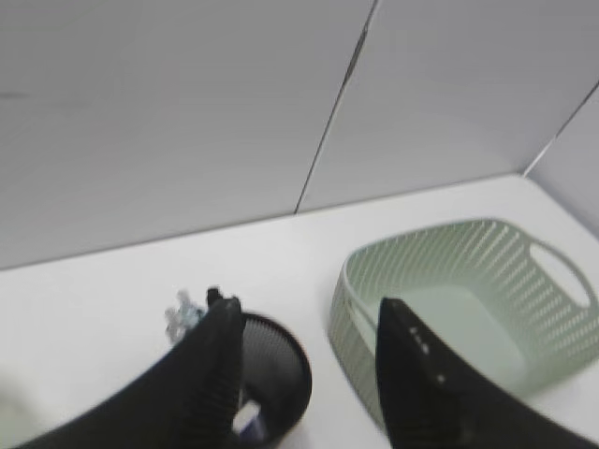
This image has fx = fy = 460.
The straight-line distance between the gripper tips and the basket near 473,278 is 400 millimetres.
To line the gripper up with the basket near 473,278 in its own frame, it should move 174 millimetres to the right and 167 millimetres down.
